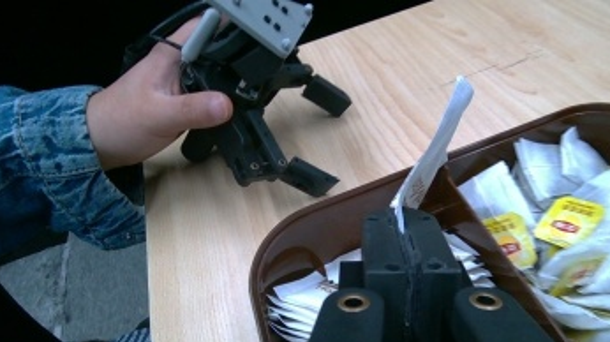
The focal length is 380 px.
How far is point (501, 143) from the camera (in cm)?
23.2
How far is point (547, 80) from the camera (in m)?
0.35
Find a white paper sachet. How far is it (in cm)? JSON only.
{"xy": [582, 163], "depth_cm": 23.5}
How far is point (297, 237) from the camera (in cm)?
22.4
